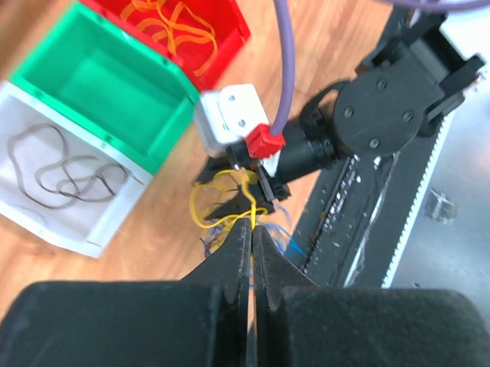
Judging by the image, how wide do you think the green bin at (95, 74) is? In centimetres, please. about 11.9 centimetres
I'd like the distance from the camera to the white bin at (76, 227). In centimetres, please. about 42.1 centimetres
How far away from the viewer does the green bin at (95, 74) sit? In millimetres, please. about 448 millimetres
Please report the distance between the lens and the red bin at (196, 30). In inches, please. about 18.8 inches
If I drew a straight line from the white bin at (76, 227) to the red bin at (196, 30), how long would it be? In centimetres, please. about 32.0 centimetres
